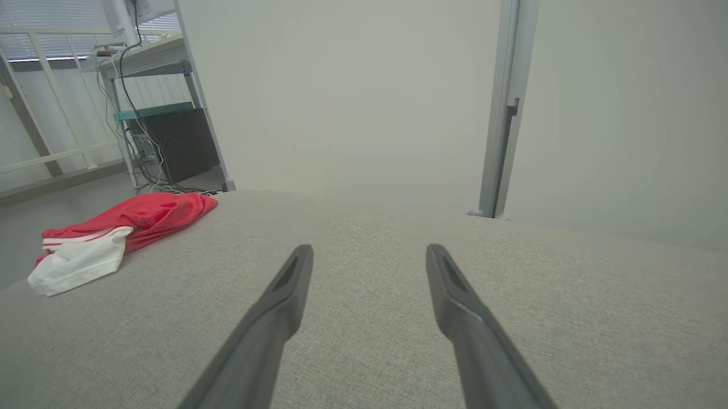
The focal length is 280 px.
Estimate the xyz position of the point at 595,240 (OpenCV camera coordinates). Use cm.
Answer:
(28.4, 1.5, 33.8)

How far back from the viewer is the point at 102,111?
95.72 inches

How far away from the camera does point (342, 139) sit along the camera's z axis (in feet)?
2.676

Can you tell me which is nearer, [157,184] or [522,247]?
[522,247]

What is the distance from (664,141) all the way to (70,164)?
3588 mm

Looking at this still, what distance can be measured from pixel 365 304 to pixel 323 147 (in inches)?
27.28

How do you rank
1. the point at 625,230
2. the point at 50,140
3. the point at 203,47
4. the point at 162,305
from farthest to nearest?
the point at 50,140 > the point at 203,47 > the point at 625,230 > the point at 162,305

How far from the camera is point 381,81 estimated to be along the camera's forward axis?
2.264ft

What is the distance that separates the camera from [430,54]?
0.613 m

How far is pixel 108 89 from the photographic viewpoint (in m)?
1.687

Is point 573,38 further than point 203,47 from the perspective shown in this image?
No

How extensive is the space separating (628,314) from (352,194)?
2.385ft

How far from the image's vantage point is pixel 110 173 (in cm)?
251.7

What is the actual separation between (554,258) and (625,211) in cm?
41.1

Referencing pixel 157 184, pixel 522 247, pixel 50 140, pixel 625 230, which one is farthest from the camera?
pixel 50 140

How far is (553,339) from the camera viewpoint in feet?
0.673

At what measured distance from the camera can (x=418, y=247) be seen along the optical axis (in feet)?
1.087

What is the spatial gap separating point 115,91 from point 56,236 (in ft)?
6.484

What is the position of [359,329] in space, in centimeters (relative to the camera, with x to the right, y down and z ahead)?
(-0.4, 8.3, 22.9)

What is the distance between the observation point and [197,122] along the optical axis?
2131 millimetres

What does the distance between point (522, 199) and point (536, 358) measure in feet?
1.752

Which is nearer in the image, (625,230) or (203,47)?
(625,230)

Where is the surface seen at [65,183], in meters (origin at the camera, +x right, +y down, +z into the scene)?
(-2.509, -0.380, 2.266)
